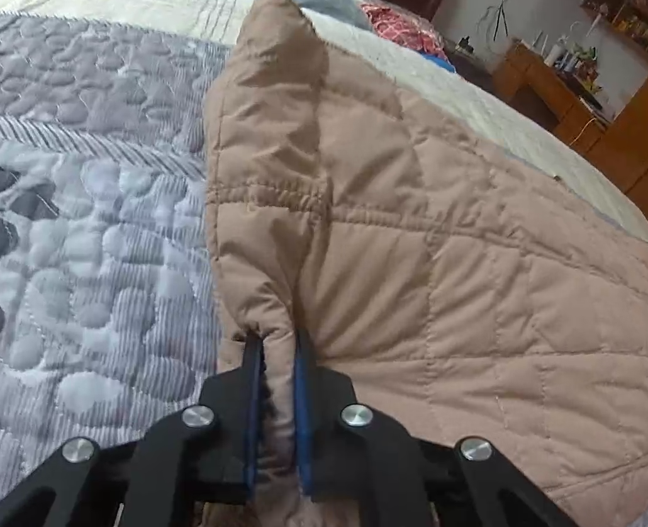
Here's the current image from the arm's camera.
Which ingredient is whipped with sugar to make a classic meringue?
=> Egg whites
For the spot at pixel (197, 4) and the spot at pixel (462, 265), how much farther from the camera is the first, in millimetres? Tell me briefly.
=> About 161 millimeters.
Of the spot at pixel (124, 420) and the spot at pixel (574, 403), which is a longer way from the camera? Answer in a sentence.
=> The spot at pixel (574, 403) sits farther back.
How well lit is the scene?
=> It is lit well enough to show the stitching on the fabric clearly.
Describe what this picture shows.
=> A gripper is pinching a fold of tan quilted fabric lying on a bed beside a grey patterned quilted cover, with wooden furniture in the background.
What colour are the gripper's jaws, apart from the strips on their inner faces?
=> Black
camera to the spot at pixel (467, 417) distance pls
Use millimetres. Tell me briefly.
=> About 136 millimeters from the camera.
